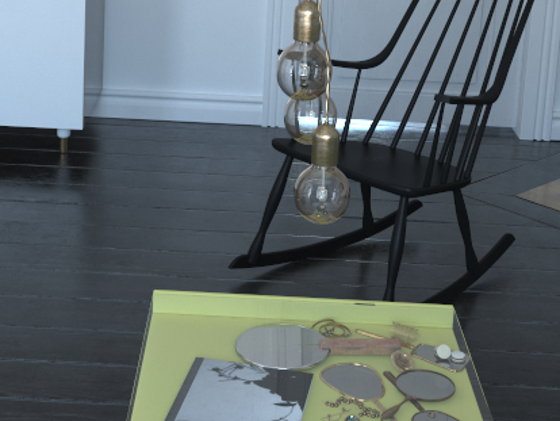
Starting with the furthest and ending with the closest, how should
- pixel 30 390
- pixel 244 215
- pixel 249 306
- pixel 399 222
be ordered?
pixel 249 306, pixel 244 215, pixel 399 222, pixel 30 390

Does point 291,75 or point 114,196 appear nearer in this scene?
point 291,75

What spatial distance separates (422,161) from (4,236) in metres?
1.28

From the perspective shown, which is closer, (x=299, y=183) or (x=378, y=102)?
(x=299, y=183)

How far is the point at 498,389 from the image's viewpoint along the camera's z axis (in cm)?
300

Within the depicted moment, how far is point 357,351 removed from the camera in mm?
10781

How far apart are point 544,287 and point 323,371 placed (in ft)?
23.5

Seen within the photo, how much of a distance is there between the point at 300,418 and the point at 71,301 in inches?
292

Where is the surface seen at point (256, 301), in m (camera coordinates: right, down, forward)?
(-0.20, 0.74, 10.25)

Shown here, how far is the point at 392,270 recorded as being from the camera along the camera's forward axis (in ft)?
10.4

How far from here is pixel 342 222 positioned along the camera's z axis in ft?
12.9

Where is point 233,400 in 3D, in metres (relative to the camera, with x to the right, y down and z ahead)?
(-0.39, 1.52, 10.22)

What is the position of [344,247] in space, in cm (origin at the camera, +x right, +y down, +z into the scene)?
(20, 11, 375)

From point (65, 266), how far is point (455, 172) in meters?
1.15

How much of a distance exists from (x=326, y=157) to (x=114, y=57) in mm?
3342

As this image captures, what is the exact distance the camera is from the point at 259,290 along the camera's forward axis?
343 centimetres

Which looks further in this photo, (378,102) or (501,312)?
(378,102)

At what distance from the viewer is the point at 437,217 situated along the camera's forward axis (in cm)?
403

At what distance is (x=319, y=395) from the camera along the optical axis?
1062cm

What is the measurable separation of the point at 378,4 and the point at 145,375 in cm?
559

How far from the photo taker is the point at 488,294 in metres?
3.50

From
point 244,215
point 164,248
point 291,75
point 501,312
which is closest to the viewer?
point 291,75

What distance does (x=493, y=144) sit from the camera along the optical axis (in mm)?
4809
